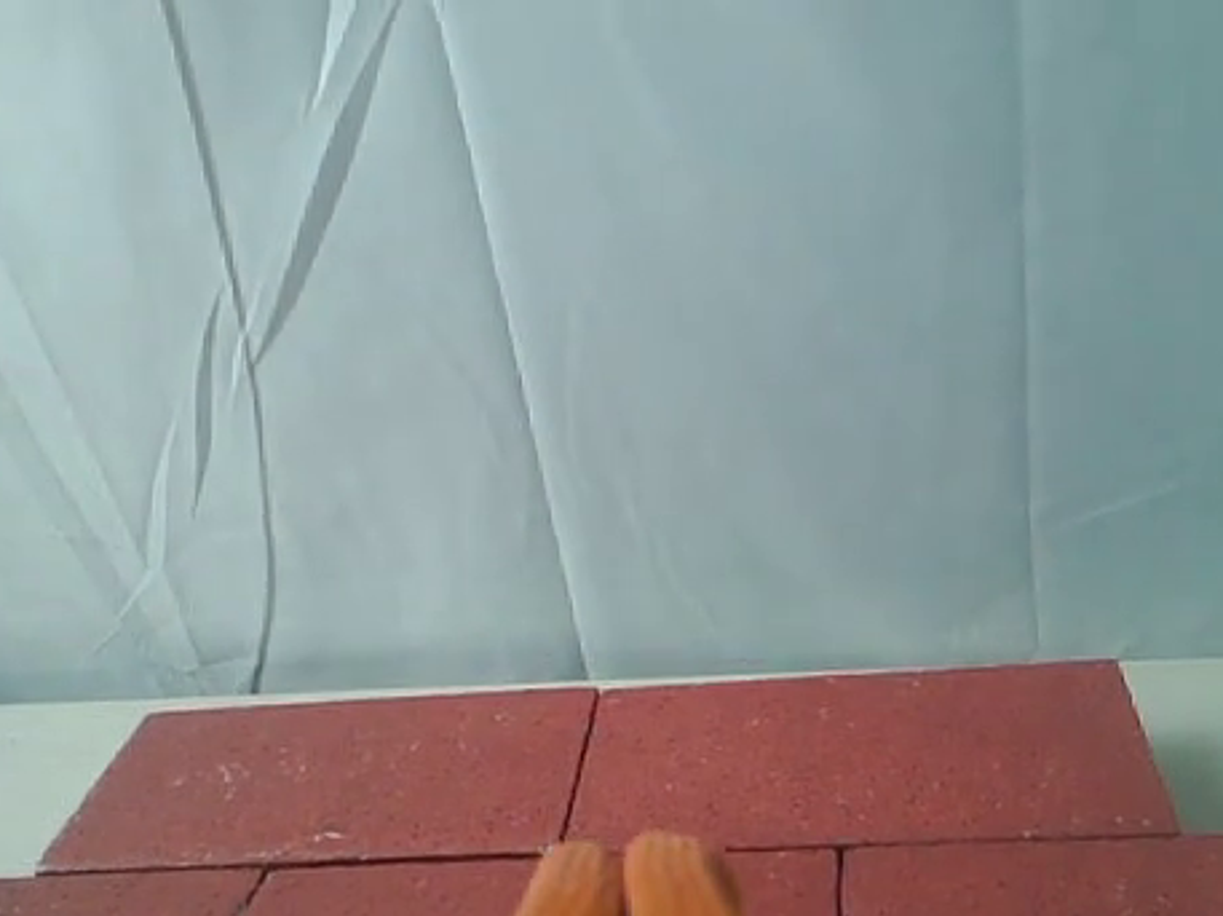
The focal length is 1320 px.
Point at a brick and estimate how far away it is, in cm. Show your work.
Pixel: (855, 767)
Edges: (585, 765), (1150, 749)
Apparent size = √((1150 - 585)² + (765 - 749)²) = 565 px
Physical size ≈ 23.6 cm
Depth = focal length · physical size / apparent size = 1320 · 23.6 / 565 = 55.1 cm
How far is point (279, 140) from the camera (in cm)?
61.8
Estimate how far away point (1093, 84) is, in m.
0.546
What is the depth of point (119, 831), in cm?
59.9
